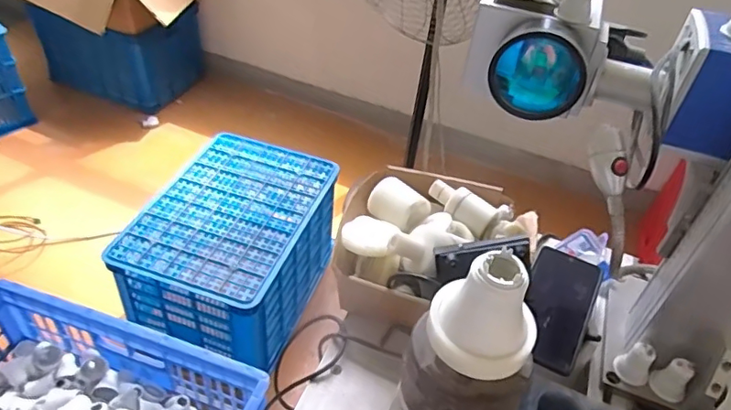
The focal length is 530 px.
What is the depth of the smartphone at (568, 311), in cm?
58.3
